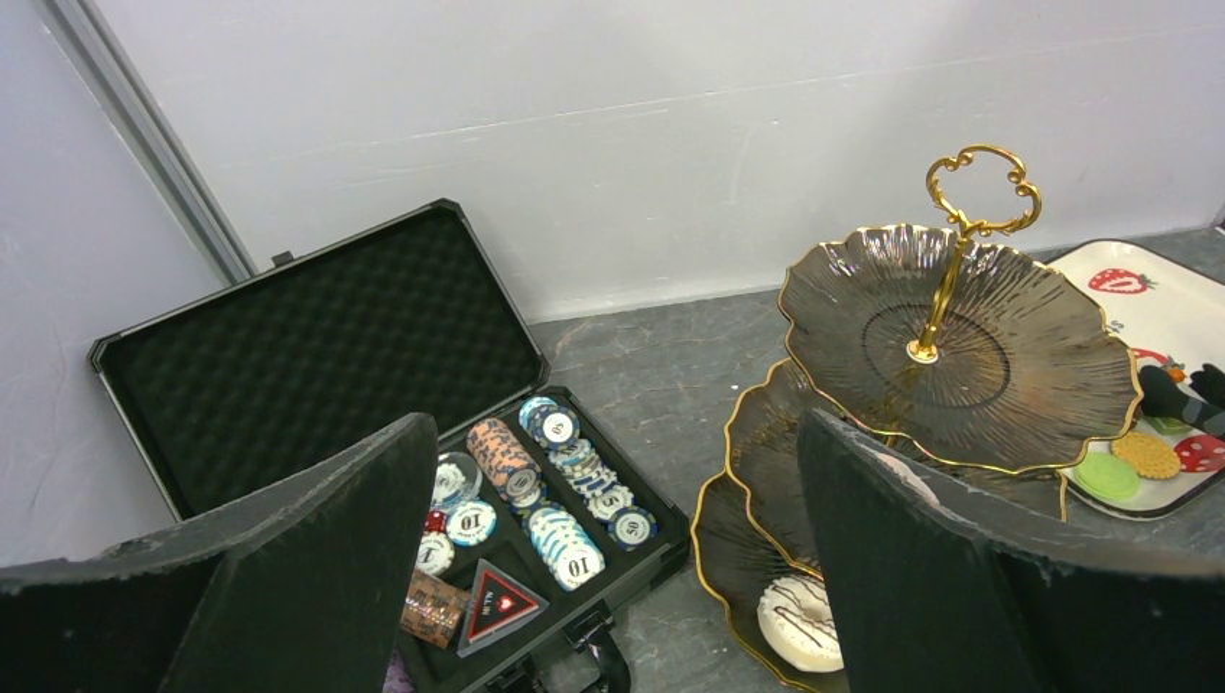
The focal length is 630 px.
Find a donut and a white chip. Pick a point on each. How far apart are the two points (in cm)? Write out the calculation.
Donut: at (793, 607), depth ≈ 42.7 cm
White chip: at (474, 519), depth ≈ 49.9 cm
Offset in the image plane ≈ 23.9 cm
Depth offset = 49.9 − 42.7 = 7.2 cm
Straight-line distance = √(offset in the image plane² + depth offset²) = √(23.9² + 7.2²) = 25.0 cm
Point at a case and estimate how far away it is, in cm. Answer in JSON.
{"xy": [371, 332], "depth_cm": 58.5}
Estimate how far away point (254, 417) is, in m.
0.544
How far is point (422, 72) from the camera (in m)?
0.592
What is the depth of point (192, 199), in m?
0.631
